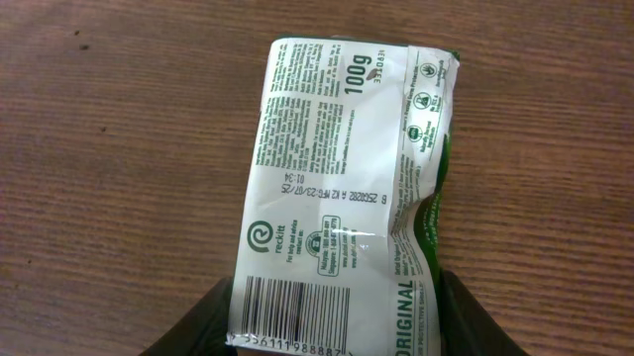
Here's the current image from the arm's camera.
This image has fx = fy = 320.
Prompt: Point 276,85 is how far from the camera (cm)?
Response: 8.5

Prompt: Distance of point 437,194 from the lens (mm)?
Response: 81

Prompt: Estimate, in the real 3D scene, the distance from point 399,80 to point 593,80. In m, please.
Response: 0.091

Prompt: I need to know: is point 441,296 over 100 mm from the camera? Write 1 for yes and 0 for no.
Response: 0

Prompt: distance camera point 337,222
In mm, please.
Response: 76

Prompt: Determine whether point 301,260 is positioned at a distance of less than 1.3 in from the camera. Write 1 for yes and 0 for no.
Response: 0

